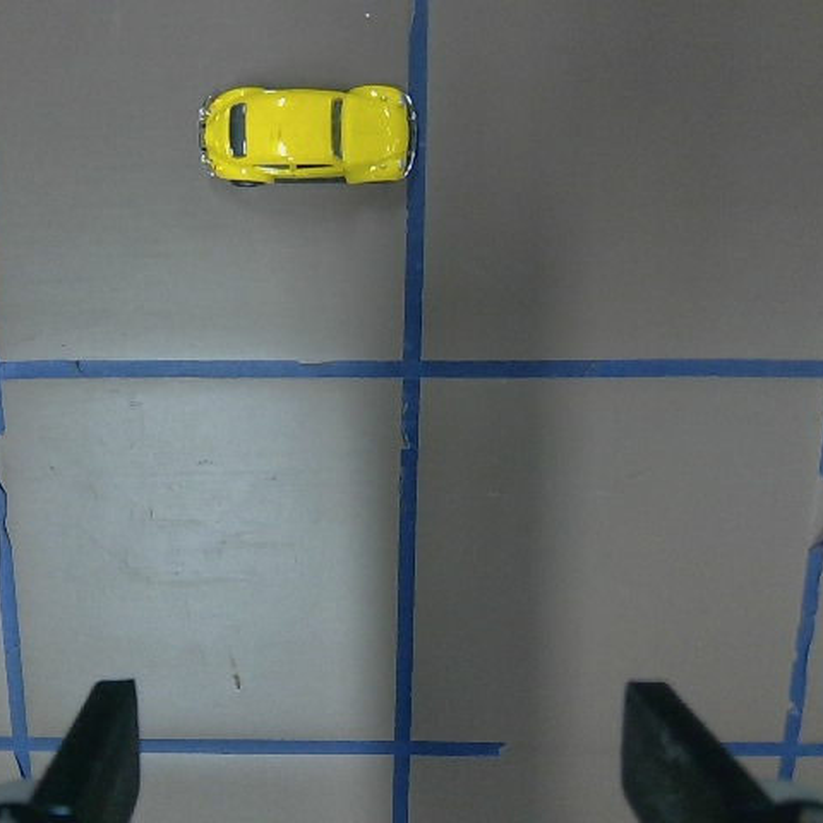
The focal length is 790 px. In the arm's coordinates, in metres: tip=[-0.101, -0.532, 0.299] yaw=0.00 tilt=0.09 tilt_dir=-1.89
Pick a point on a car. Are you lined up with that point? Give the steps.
Car: pixel (261, 136)
Spot straight below the gripper: (348, 415)
Offset right in the picture ≈ -0.044 m
Offset up in the picture ≈ 0.151 m
Picture right, in the arm's axes = (cos(yaw), sin(yaw)) = (cos(0.00), sin(0.00)) = (1.000, 0.000)
Picture up, in the arm's axes = (-sin(yaw), cos(yaw)) = (0.000, 1.000)
Move = offset right × picture right + offset up × picture up = -0.044 × (1.000, 0.000) + 0.151 × (0.000, 1.000) = (-0.044, 0.151) m
New position = tip + move = (-0.101, -0.532) + (-0.044, 0.151) = (-0.145, -0.381) m
Distance to move = √((-0.044)² + 0.151²) = 0.157 m
Lined up (within 0.02 m)? 0.157 ≥ 0.02, so no
